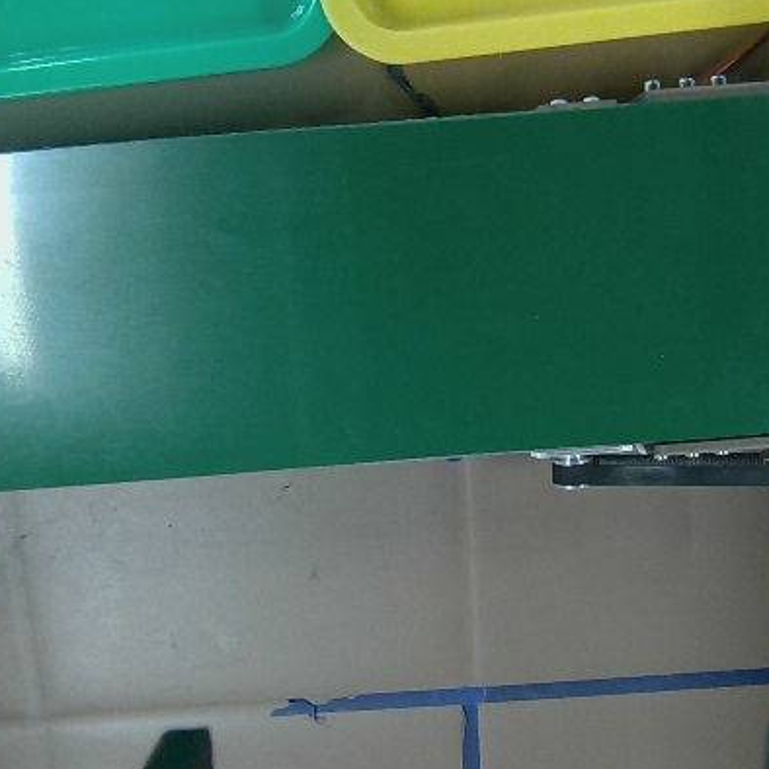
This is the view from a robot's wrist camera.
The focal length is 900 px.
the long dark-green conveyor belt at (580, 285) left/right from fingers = right by 6 centimetres
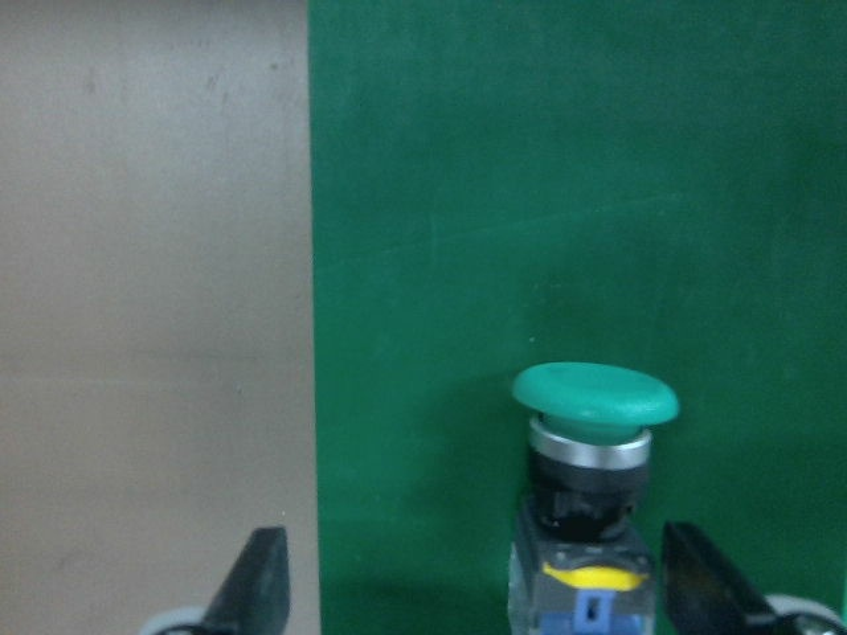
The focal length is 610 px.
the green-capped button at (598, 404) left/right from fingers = right by 3 centimetres
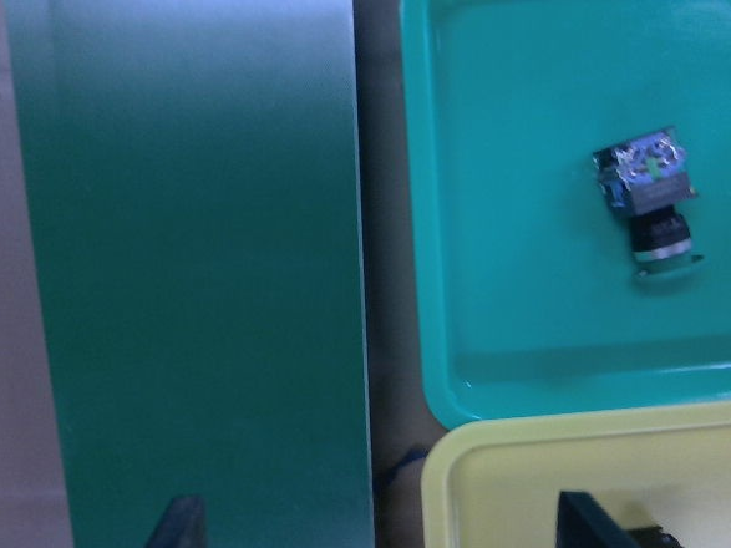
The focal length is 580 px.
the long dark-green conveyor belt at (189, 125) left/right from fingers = left by 8 centimetres
